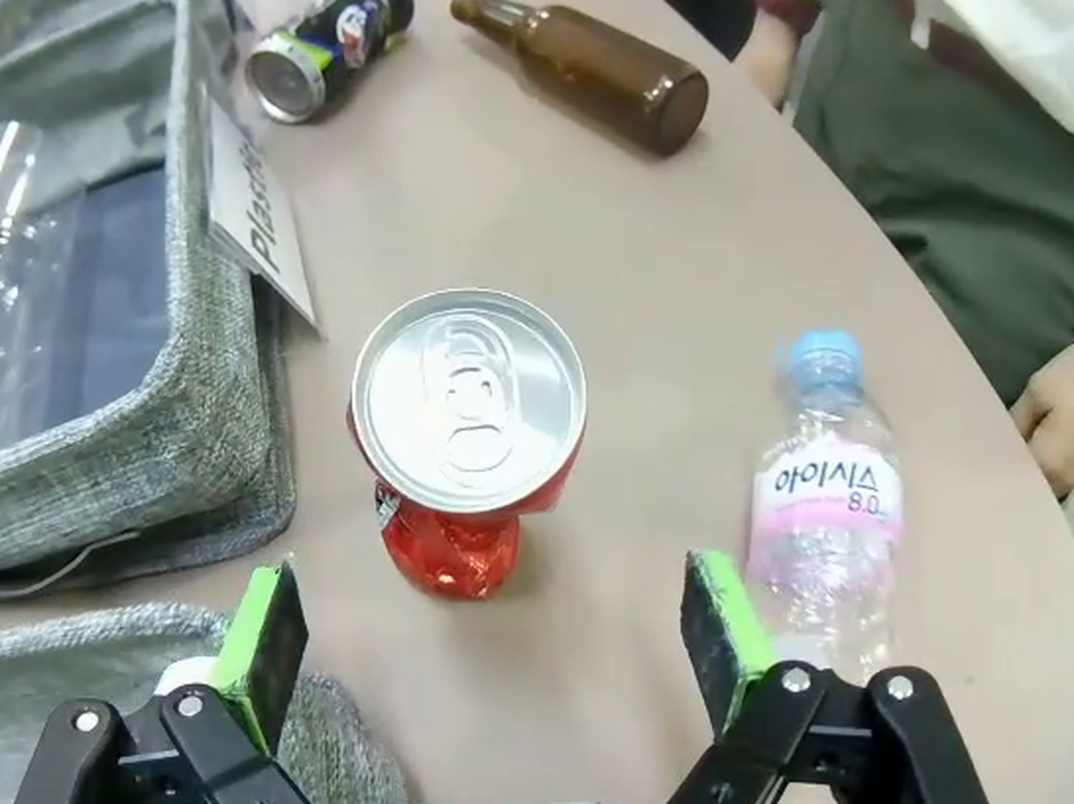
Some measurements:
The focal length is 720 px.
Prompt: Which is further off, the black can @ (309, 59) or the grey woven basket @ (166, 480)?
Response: black can

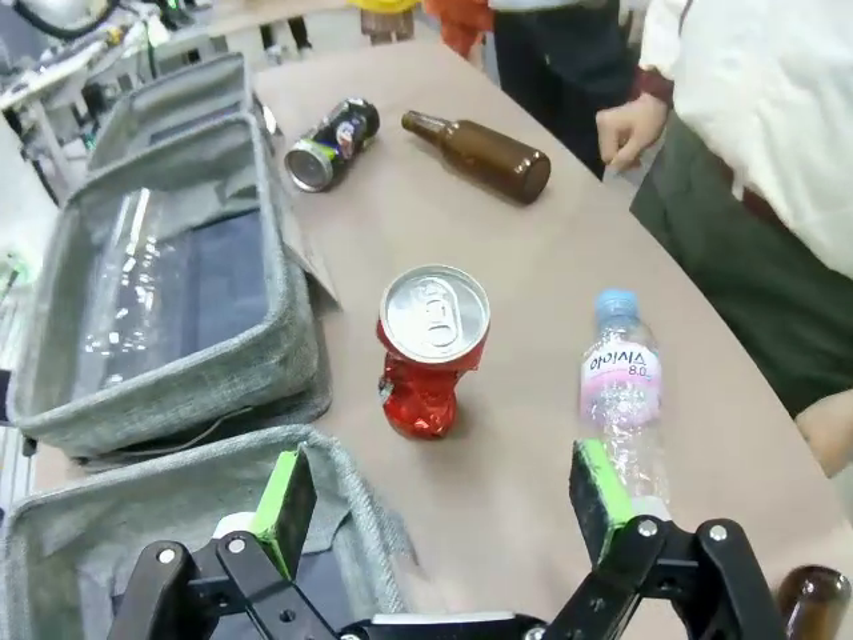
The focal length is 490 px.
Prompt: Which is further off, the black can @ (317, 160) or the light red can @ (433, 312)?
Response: black can

